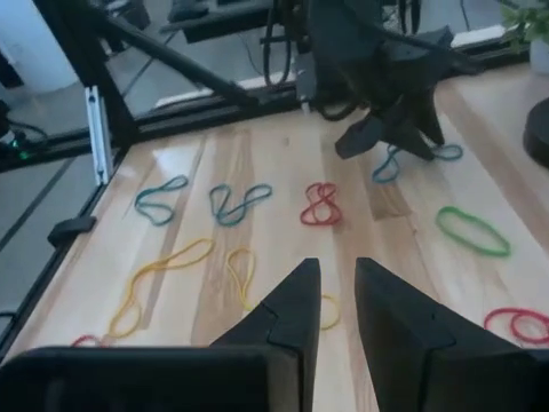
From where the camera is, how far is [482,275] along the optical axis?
29.5cm

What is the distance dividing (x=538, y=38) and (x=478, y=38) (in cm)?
15.0

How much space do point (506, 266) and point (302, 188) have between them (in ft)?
0.756

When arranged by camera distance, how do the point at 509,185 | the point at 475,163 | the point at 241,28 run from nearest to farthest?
the point at 509,185 < the point at 475,163 < the point at 241,28

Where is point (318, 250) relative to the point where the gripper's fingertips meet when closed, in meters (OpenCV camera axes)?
(0.025, 0.024, 0.257)

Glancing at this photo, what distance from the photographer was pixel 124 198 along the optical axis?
20.75 inches

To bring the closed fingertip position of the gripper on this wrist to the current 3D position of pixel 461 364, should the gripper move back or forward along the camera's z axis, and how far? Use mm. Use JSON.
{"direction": "back", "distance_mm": 60}

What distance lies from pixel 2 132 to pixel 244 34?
66.2 centimetres

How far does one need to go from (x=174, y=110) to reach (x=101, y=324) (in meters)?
0.423

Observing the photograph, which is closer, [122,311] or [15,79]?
[122,311]

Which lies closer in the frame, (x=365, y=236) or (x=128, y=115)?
(x=365, y=236)

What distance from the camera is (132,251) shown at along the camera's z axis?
43.7cm

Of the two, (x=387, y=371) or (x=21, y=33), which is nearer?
(x=387, y=371)

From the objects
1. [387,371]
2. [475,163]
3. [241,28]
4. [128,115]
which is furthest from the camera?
[241,28]

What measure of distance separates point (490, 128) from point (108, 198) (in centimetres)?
51.5

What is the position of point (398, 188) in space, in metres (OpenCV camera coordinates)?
(0.137, -0.020, 0.403)

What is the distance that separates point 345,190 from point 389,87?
0.120 meters

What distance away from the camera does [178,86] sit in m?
0.755

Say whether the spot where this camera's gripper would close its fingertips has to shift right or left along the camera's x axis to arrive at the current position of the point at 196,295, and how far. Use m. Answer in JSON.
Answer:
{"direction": "left", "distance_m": 0.093}

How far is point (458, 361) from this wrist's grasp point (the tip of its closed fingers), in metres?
0.059

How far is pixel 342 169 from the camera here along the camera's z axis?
45.4 centimetres

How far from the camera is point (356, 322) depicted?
11.63 inches

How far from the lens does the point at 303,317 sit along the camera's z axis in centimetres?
7.0

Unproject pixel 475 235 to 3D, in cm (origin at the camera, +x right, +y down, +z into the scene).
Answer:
(18.5, 2.7, 32.8)

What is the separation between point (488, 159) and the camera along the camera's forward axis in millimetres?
400

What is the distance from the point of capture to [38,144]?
28.22 inches

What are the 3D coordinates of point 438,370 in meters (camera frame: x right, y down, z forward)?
(0.025, 0.025, 0.055)
